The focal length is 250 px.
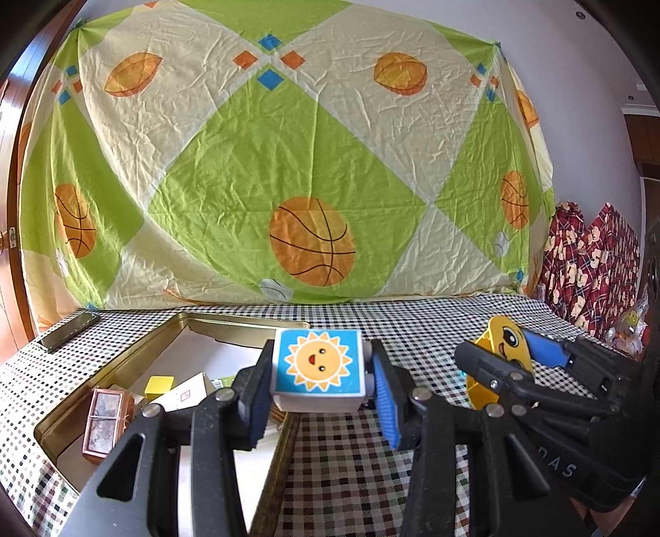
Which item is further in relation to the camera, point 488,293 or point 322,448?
point 488,293

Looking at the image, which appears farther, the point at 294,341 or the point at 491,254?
the point at 491,254

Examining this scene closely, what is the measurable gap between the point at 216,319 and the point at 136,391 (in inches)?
6.03

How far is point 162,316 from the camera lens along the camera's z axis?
0.415 metres

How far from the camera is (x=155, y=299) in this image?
422mm

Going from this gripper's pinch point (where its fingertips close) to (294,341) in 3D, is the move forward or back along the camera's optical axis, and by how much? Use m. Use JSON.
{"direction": "back", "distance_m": 0.026}

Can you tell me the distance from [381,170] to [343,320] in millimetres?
281

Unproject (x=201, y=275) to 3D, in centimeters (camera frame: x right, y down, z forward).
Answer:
(-22.8, -1.3, 43.5)

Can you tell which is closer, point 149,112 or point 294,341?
point 294,341

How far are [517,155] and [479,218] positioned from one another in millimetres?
264

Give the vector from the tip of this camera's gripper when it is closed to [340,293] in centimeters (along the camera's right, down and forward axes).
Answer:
(3.5, -1.4, 35.0)

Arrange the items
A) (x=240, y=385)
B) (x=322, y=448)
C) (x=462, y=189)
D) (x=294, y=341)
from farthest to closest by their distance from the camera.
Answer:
1. (x=462, y=189)
2. (x=322, y=448)
3. (x=294, y=341)
4. (x=240, y=385)

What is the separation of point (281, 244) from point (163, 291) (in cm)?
25.5

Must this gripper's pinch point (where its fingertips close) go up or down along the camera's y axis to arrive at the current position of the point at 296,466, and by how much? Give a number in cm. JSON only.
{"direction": "down", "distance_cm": 11.1}

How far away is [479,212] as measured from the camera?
0.488m

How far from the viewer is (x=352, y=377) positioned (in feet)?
0.309

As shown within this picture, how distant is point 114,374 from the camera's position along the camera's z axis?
184mm

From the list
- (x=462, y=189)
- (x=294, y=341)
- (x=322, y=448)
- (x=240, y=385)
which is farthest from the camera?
(x=462, y=189)

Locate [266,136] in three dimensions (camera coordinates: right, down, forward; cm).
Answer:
(-9.5, -24.6, 36.8)

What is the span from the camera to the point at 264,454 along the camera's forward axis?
16.4cm

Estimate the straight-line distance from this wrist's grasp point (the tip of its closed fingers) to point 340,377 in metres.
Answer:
0.037

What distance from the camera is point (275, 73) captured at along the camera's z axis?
33.4 cm

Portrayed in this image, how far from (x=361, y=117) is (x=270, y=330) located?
15.65 inches

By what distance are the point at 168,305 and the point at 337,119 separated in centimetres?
47.9

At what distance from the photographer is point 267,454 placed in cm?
16.5

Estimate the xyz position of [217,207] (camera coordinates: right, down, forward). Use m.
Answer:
(-0.178, -0.126, 0.385)

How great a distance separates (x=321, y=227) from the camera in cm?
43.1
